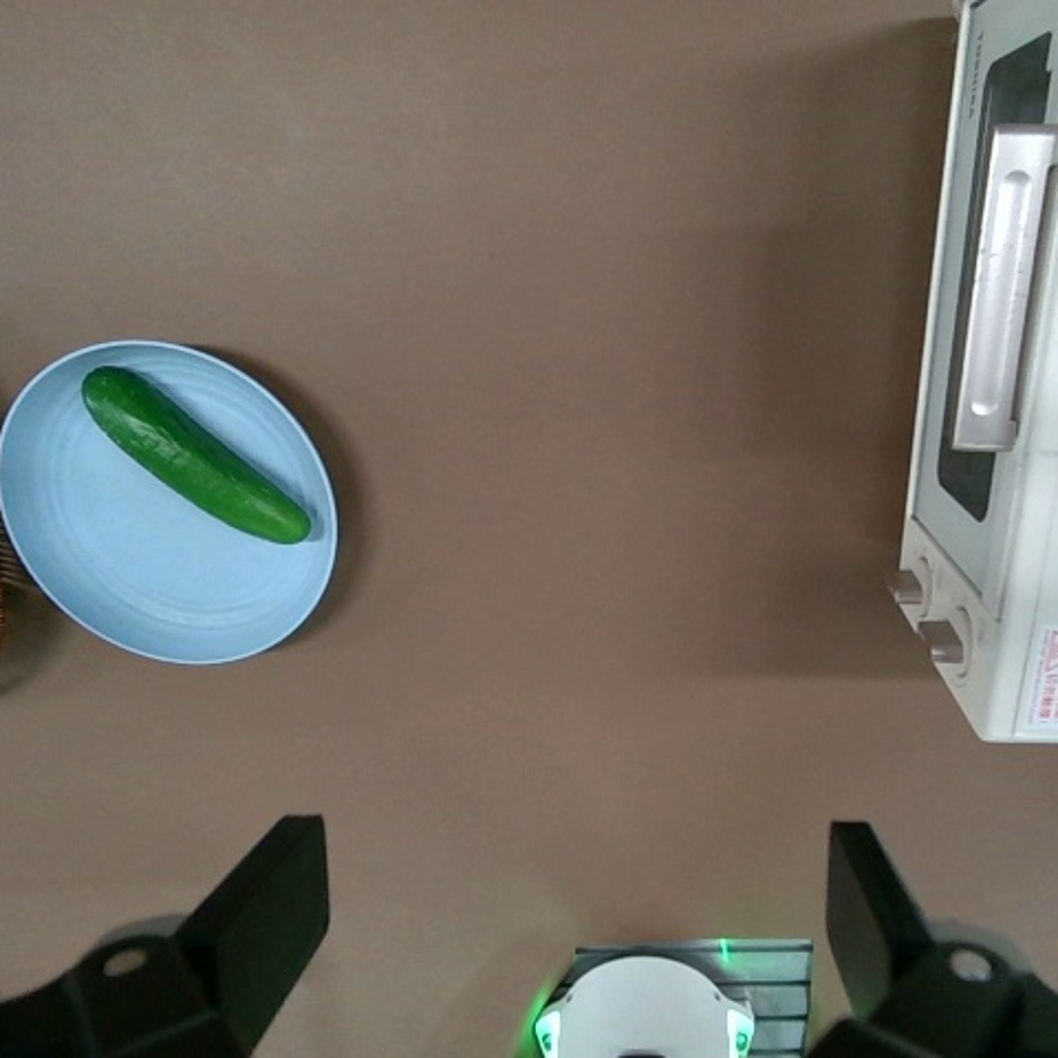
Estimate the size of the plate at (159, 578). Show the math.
Actual size ≈ 22.0 cm
Edges: (1, 502), (333, 502)
Apparent size = 333 − 1 = 332 px
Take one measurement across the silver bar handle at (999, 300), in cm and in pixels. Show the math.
Actual size ≈ 13.2 cm
Edges: (976, 450), (1026, 125)
Apparent size = √((1026 − 976)² + (450 − 125)²) = 329 px
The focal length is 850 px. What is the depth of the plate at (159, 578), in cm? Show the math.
Depth = focal length × actual size / apparent size = 850 × 22.0 / 332 = 56.3 cm
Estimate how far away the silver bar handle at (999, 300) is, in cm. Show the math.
Depth = focal length × actual size / apparent size = 850 × 13.2 / 329 = 34.1 cm
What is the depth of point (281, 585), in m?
0.594
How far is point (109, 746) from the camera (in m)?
0.652
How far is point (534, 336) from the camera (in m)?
0.548
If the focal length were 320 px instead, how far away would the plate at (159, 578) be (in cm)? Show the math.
Depth = focal length × actual size / apparent size = 320 × 22.0 / 332 = 21.2 cm
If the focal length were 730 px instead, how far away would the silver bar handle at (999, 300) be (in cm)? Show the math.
Depth = focal length × actual size / apparent size = 730 × 13.2 / 329 = 29.3 cm
